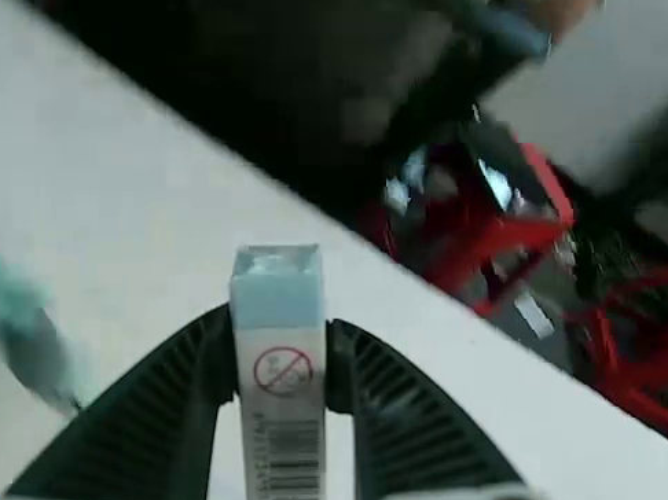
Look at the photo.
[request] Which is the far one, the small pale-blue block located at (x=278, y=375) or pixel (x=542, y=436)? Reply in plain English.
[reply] Pixel (x=542, y=436) lies farther out.
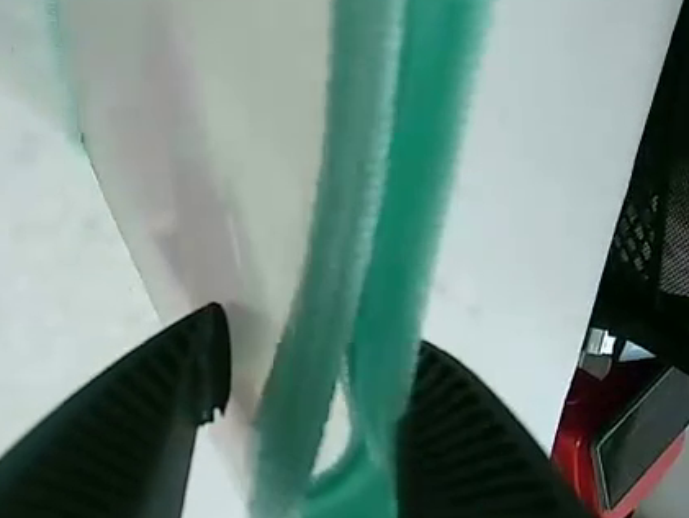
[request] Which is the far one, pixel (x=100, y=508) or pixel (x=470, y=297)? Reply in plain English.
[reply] Pixel (x=470, y=297) lies farther out.
